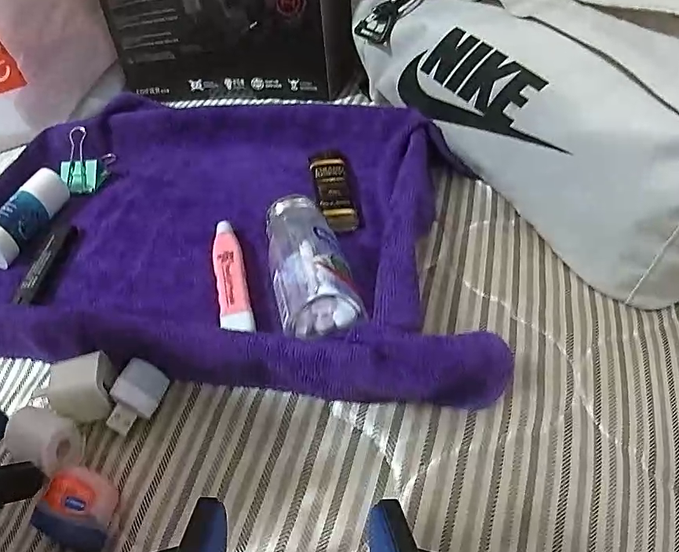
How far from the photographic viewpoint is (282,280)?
8.91 inches

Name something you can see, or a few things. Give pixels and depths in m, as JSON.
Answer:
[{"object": "purple towel", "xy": [171, 210], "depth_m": 0.311}]

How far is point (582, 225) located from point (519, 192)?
0.046m

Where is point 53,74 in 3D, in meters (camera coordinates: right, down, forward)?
(-0.263, -0.214, 0.382)

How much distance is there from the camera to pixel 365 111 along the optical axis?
12.71 inches

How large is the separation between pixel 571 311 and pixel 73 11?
0.477 metres

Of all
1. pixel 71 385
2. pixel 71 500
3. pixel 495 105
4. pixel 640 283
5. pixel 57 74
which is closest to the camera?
pixel 71 500

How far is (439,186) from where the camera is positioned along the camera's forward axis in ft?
1.050

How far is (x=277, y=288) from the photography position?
232 millimetres

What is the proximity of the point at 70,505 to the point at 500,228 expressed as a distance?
0.905ft

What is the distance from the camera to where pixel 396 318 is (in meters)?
0.197

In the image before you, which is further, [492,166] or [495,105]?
[492,166]

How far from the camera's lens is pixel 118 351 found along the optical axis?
209mm

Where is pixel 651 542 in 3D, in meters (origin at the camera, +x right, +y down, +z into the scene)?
(0.141, 0.105, 0.155)

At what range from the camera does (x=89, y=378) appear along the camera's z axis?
19.6 centimetres

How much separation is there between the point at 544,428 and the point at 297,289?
128mm

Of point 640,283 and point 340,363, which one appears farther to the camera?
point 640,283

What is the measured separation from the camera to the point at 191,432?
203mm
